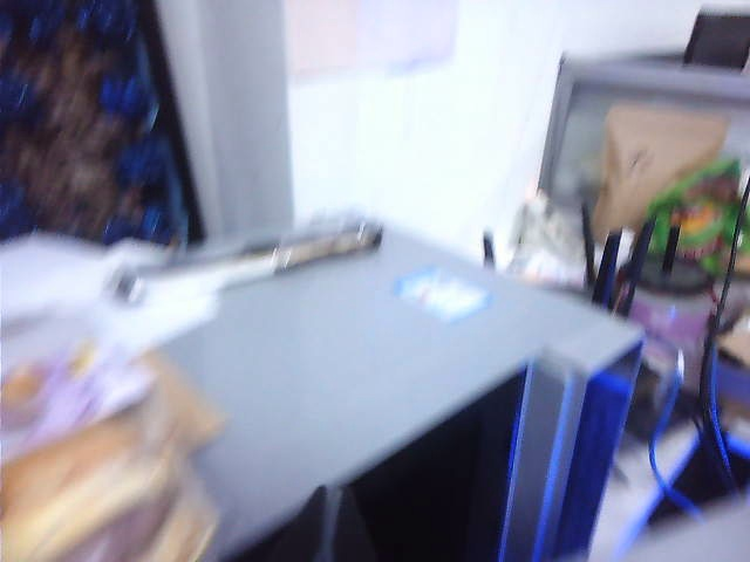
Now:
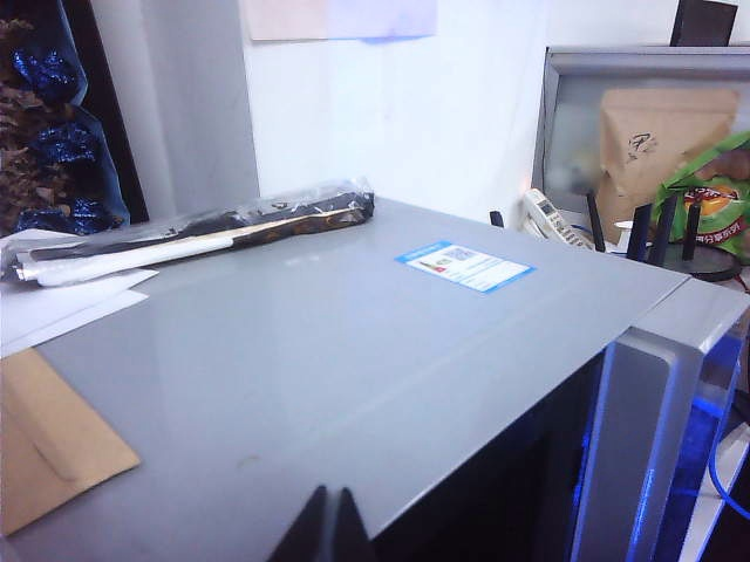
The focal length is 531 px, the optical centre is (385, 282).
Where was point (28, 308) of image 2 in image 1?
[141, 314]
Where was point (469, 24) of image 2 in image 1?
[484, 51]
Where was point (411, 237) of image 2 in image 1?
[407, 266]
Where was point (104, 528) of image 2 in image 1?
[212, 457]
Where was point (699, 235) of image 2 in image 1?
[679, 252]
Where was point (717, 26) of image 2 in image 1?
[736, 38]
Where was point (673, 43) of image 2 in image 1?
[687, 57]
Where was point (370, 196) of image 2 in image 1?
[380, 230]
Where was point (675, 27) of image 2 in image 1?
[691, 42]
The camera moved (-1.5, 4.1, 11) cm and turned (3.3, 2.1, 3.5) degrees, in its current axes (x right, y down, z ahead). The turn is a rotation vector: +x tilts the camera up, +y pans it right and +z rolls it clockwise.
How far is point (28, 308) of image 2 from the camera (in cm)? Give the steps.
Match in image 1: (141, 314)
Lens distortion: small
Without the rotation = (141, 314) rotated by (-3.3, -2.1, -3.5) degrees = (119, 362)
Disparity in x = 119 - 28 = 91 px
Pixels from centre = 119 - 385 = -266 px
Depth = (focal length × move right - pixels from centre × move ahead) / disparity = (531 × (-1.5) - (-266) × 11) / 91 = (-796.5 - (-2926)) / 91 = 2129.5 / 91 = 23.4 cm
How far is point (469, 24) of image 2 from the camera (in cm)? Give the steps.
Match in image 1: (484, 51)
Lens distortion: small
Without the rotation = (484, 51) rotated by (-3.3, -2.1, -3.5) degrees = (449, 83)
Disparity in y = 83 - 24 = 59 px
Pixels from centre = 83 - 282 = -199 px
Depth = (focal length × move down - pixels from centre × move ahead) / disparity = (531 × 4.1 - (-199) × 11) / 59 = (2177.1 - (-2189)) / 59 = 4366.1 / 59 = 74.0 cm
